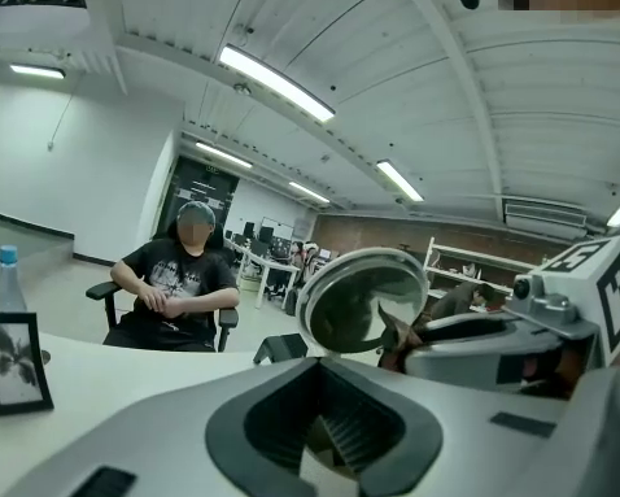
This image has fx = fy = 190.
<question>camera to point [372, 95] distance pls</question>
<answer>177.5cm.</answer>
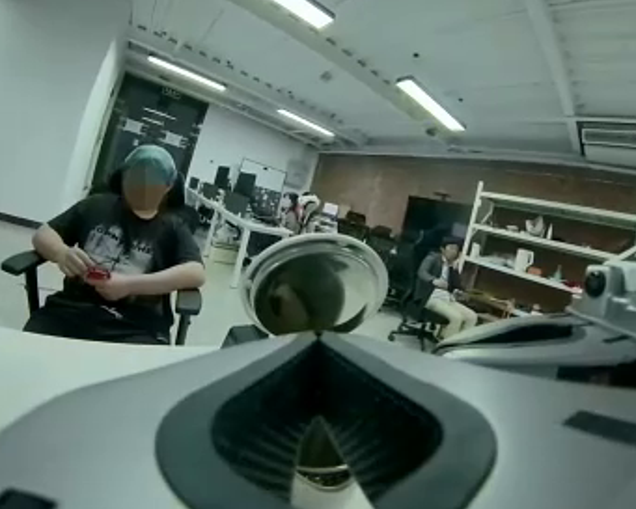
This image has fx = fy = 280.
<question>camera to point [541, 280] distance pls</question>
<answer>267.3cm.</answer>
